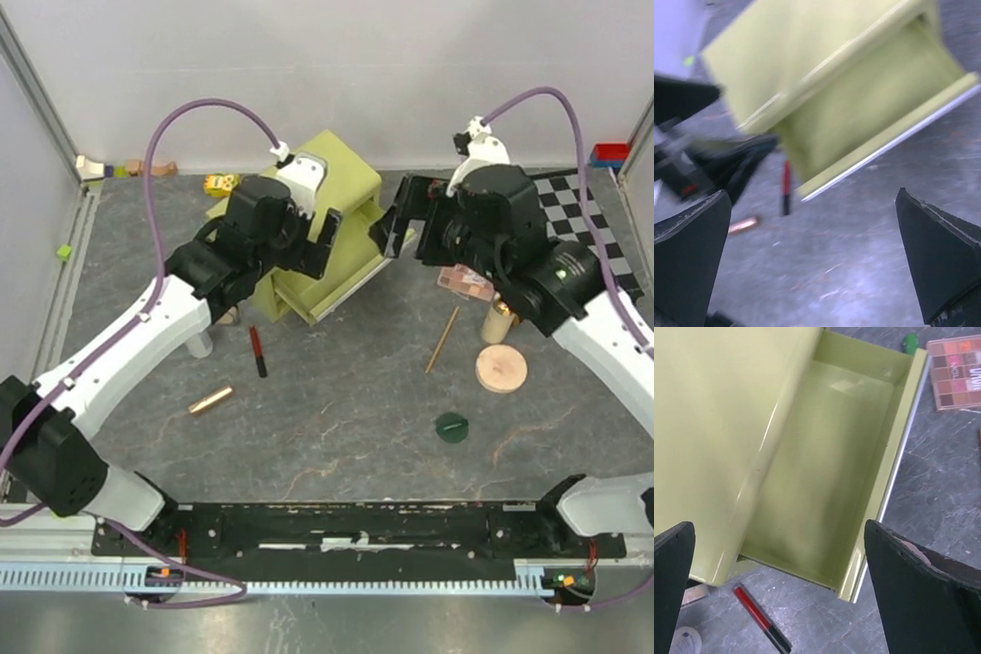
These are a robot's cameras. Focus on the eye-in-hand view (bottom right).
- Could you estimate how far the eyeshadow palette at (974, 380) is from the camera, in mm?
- 415 millimetres
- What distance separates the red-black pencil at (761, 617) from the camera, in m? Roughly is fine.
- 0.36 metres
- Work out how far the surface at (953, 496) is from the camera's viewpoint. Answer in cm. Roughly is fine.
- 40 centimetres
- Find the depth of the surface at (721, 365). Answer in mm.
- 225 millimetres
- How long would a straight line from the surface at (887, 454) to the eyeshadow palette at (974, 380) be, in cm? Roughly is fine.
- 23 centimetres
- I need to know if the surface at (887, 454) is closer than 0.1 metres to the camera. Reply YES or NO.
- NO
